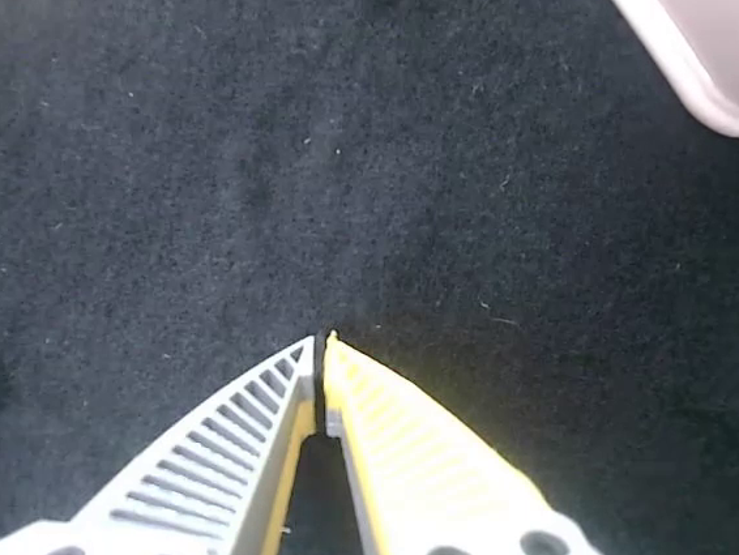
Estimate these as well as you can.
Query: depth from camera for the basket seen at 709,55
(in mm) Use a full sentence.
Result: The camera sees the basket seen at 709,55 at a depth of 142mm.
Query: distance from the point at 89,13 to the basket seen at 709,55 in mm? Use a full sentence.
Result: The point at 89,13 and the basket seen at 709,55 are 148mm apart.
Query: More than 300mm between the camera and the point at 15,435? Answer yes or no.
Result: no
